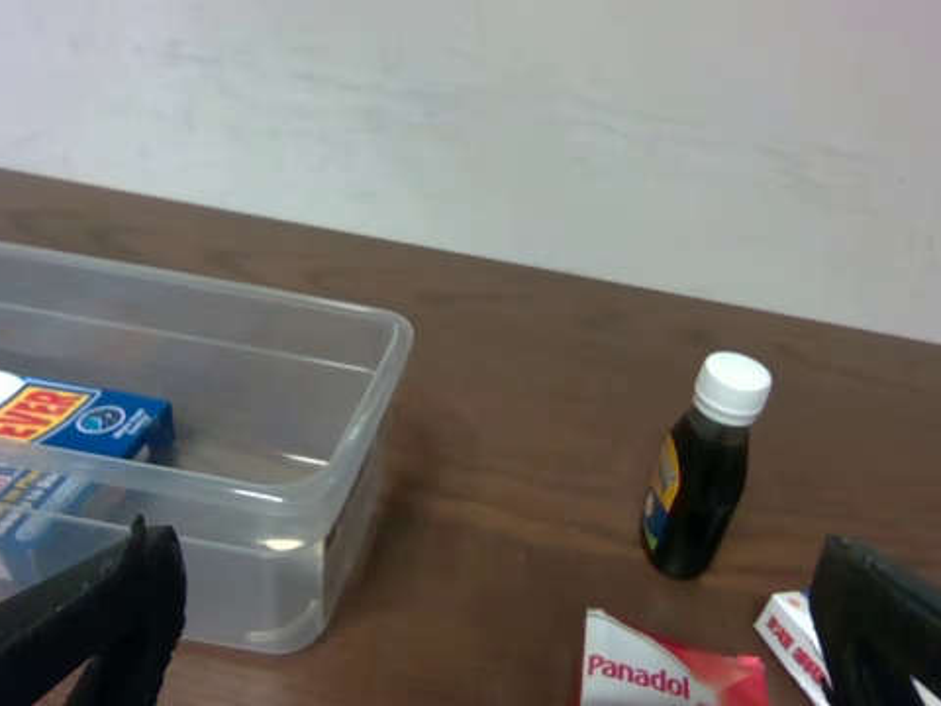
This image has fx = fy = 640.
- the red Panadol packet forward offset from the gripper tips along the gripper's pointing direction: 94 mm
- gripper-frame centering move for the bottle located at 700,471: right by 91 mm, down by 98 mm
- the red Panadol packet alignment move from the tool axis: right by 56 mm, down by 136 mm
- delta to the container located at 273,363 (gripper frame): left by 114 mm, down by 69 mm, forward by 217 mm
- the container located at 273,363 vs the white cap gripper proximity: the white cap
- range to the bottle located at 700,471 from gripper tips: 214 mm
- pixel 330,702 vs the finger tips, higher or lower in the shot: lower
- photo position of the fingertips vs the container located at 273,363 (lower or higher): lower
